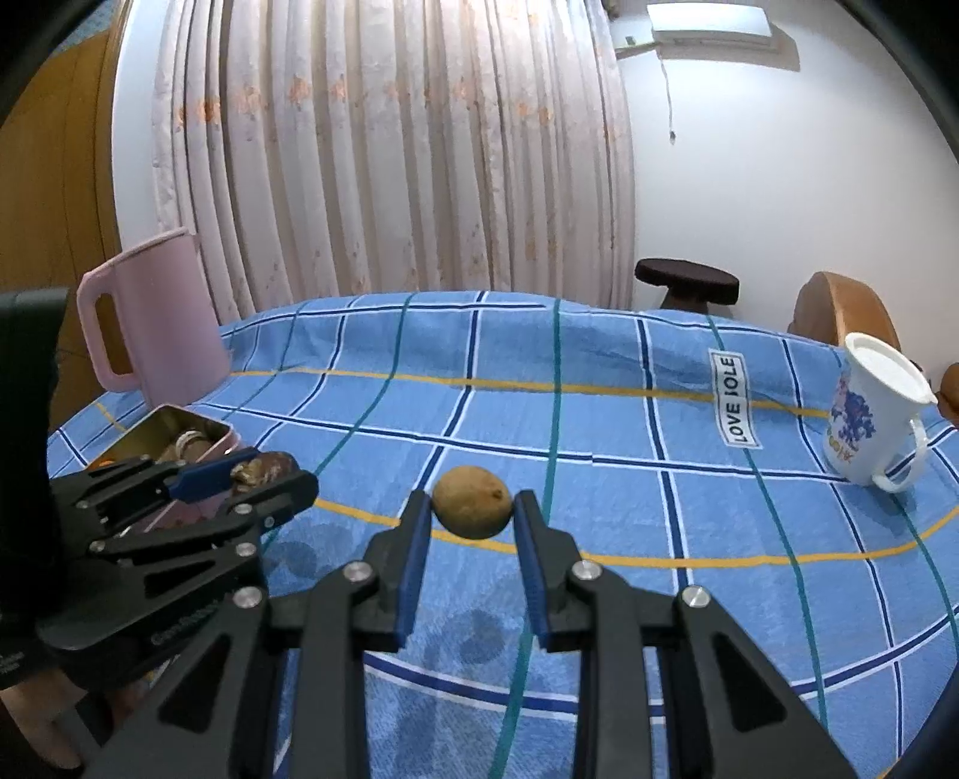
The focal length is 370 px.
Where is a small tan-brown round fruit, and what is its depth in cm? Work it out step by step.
Pixel: (471, 498)
Edges: (433, 502), (510, 502)
Size in pixels = 510 - 433 = 77 px
Real size ≈ 2.5 cm
Depth = focal length * real size / size in pixels = 370 * 2.5 / 77 = 12.0 cm
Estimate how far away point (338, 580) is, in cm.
7.2
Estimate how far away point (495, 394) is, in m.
0.306
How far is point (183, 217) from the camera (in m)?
0.631
